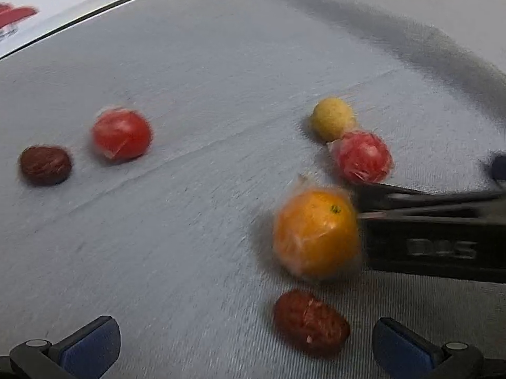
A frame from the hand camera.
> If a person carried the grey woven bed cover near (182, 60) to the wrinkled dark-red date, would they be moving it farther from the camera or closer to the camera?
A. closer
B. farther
A. closer
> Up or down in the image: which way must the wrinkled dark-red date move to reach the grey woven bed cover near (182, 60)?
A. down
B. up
B. up
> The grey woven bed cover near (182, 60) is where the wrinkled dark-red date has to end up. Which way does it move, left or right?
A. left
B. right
A. left
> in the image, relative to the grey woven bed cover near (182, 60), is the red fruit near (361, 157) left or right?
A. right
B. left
A. right
